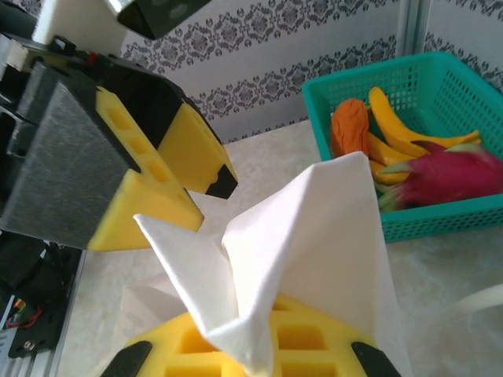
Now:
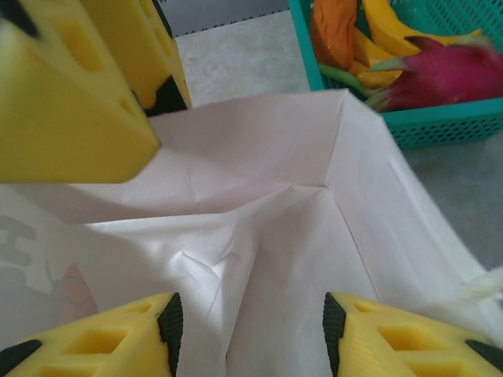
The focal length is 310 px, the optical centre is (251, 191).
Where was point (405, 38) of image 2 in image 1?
[411, 142]
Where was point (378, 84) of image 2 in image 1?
[392, 180]
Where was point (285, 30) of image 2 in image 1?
[311, 134]
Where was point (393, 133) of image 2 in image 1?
[406, 226]
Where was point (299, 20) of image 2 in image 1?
[319, 135]
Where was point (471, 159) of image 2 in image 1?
[490, 243]
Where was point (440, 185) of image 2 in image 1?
[462, 270]
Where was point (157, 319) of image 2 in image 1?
on the gripper
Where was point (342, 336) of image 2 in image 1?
on the gripper
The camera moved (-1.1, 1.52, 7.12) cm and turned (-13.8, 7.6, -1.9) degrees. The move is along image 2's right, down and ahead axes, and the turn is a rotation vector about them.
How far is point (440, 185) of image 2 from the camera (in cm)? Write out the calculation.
Same point in image 1: (462, 270)
Lens distortion: small
Corrected for the turn = (462, 270) rotated by (13.8, -7.6, 1.9) degrees = (400, 196)
Shift in x = 400 - 440 = -40 px
Pixels from centre = 400 - 251 = 149 px
Depth = (focal length * move right - pixels from centre * move ahead) / shift = (310 * (-1.1) - 149 * 7.12) / (-40) = (-341 - 1060.88) / (-40) = -1401.88 / (-40) = 35.0 cm
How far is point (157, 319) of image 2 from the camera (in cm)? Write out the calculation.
Same point in image 1: it moves with the camera, so can't triangulate
Depth ≈ 7.4 cm
